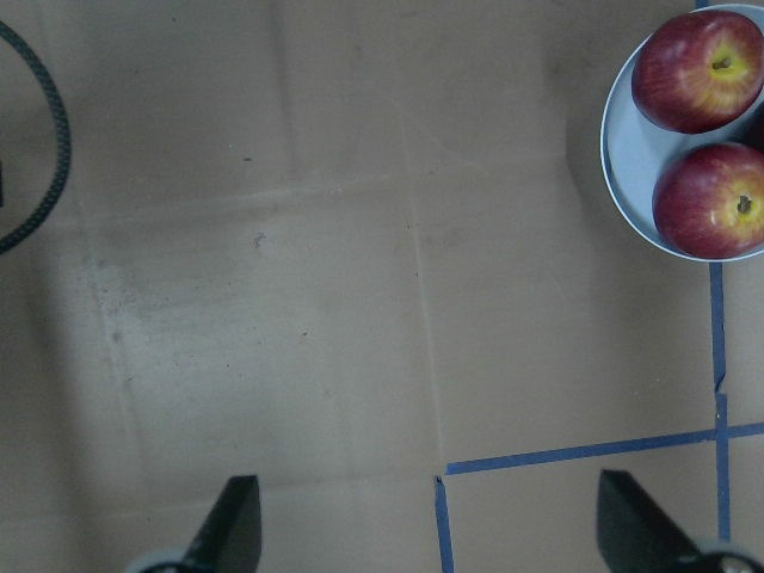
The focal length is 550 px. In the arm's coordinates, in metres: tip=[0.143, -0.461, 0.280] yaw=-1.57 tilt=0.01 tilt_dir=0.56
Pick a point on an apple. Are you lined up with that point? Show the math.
Apple: pixel (709, 191)
Spot straight below the gripper: (402, 329)
Error right in the image ≈ 0.202 m
Error up in the image ≈ 0.100 m
Image right, in the arm's axes = (cos(yaw), sin(yaw)) = (cos(-1.57), sin(-1.57)) = (0.001, -1.000)
Image up, in the arm's axes = (-sin(yaw), cos(yaw)) = (1.000, 0.001)
Move = error right * image right + error up * image up = 0.202 * (0.001, -1.000) + 0.100 * (1.000, 0.001) = (0.100, -0.202) m
Goal = tip + move = (0.143, -0.461) + (0.100, -0.202) = (0.243, -0.663) m
Length of the move = sqrt(0.100^2 + (-0.202)^2) = 0.225 m
Lined up (within 0.02 m)? 0.225 >= 0.02, so no
